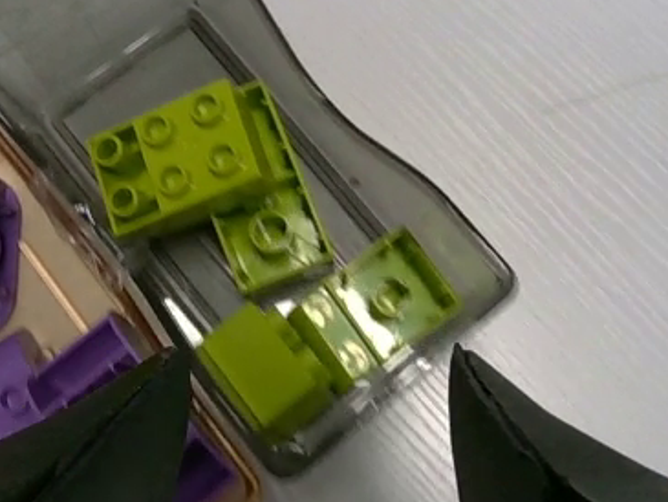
Input: At what distance from the camera does point column 97, row 332 appear? Use mm. Leave out the unit.
Output: 214
Input: In three-dimensional space, how far apart are the grey bin at column 64, row 2 and point column 403, row 248? Use mm. Leave out the unit.
Output: 130
Input: Which of these is closer to the viewer: point column 515, row 125 or the grey bin at column 64, row 2?
Output: grey bin at column 64, row 2
Input: If I'm looking through this camera, how far away is point column 414, row 449? Use mm. Leave out the unit.
Output: 237
Input: Tell me the distance from the viewpoint to point column 403, row 248. Use mm. Leave out the unit.
Output: 224
Input: Estimate how far from the lens point column 24, row 286 is. Use mm. Leave out the unit.
Output: 246
Input: Estimate the true distance between point column 315, row 488 and point column 97, row 332. Use mm. Leave out the unit.
Output: 86
